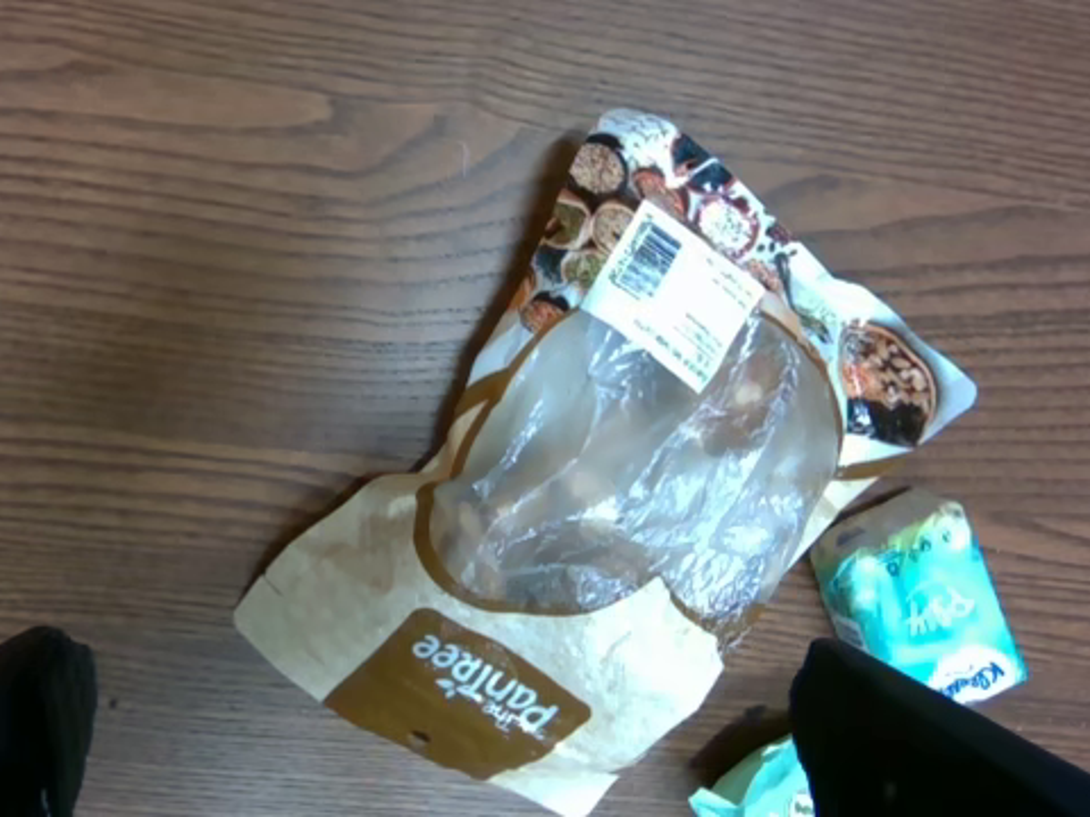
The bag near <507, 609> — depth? 8.7 in.
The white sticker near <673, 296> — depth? 8.5 in.
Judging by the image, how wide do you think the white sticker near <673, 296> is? 1.7 in.
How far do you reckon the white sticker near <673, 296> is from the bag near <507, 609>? 4.1 in.
